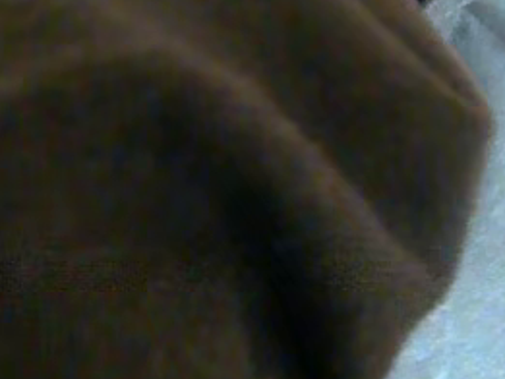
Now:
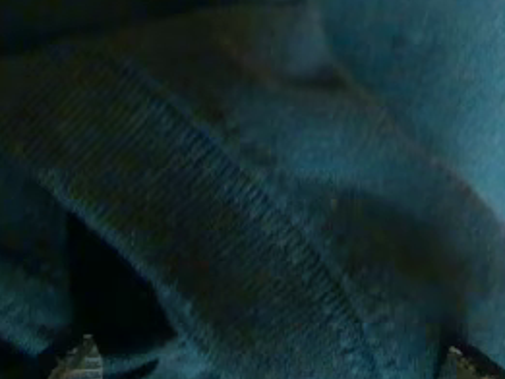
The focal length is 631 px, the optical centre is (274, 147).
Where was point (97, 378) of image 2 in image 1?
on the gripper
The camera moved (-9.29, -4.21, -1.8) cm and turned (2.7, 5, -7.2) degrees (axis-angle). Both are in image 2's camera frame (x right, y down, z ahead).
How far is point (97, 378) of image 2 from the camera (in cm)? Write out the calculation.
Same point in image 1: it moves with the camera, so can't triangulate
Estimated depth: about 9.7 cm
